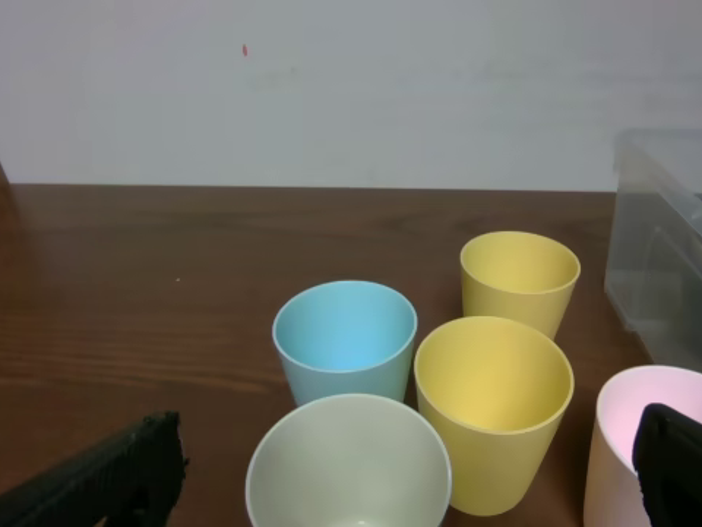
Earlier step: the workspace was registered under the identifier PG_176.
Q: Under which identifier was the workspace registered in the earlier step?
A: PG_176
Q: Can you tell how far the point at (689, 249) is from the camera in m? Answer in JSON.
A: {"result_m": 0.256}
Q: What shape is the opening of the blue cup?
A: The opening of the blue cup is round.
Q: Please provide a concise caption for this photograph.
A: Several pastel-coloured cups stand on a dark wooden surface in front of a white wall.
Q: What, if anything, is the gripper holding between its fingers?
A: Nothing is held between them
